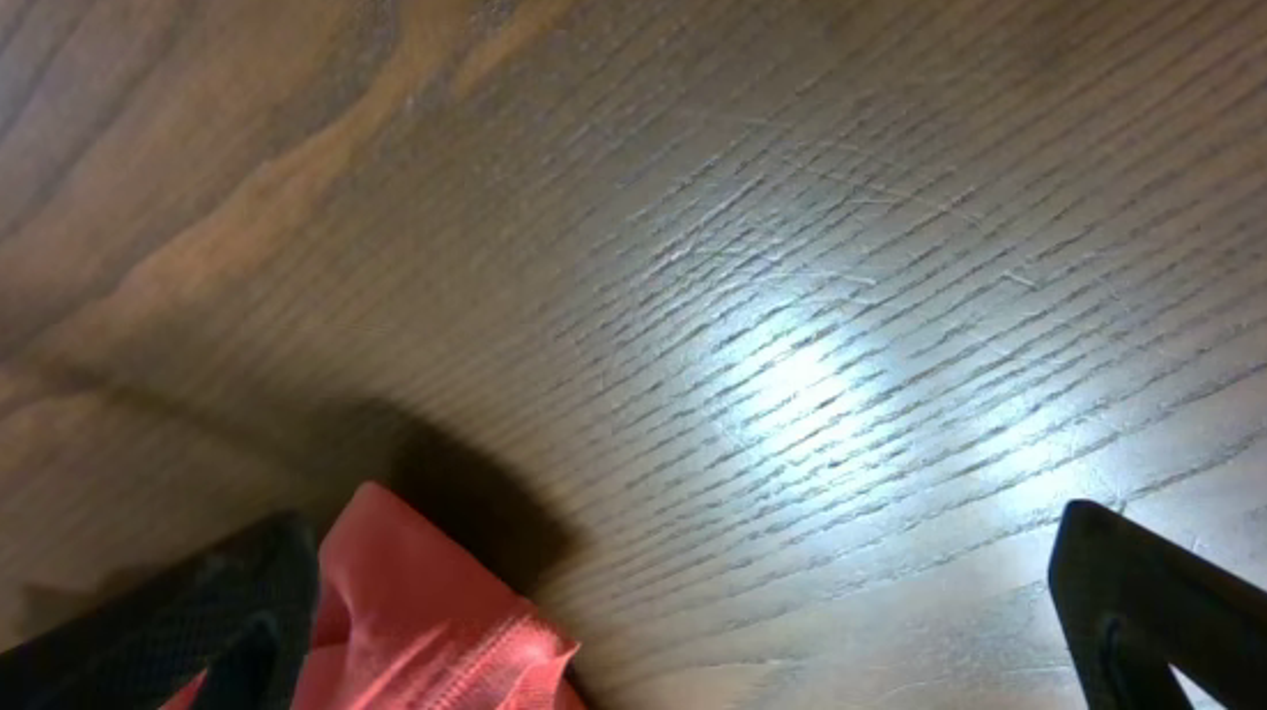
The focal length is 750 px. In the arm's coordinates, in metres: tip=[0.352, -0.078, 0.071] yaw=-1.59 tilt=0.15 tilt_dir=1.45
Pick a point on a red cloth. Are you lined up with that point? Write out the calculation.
Red cloth: pixel (433, 639)
Spot straight below the gripper: (736, 303)
Offset right in the image: about -0.068 m
Offset up in the image: about -0.081 m
Image right, in the arm's axes = (cos(yaw), sin(yaw)) = (cos(-1.59), sin(-1.59)) = (-0.019, -1.000)
Image up, in the arm's axes = (-sin(yaw), cos(yaw)) = (1.000, -0.019)
Move = offset right * image right + offset up * image up = -0.068 * (-0.019, -1.000) + (-0.081) * (1.000, -0.019) = (-0.080, 0.070) m
Goal = tip + move = (0.352, -0.078) + (-0.080, 0.070) = (0.272, -0.008) m
Distance to move = sqrt((-0.080)^2 + 0.070^2) = 0.106 m
Lined up (within 0.02 m)? 0.106 >= 0.02, so no
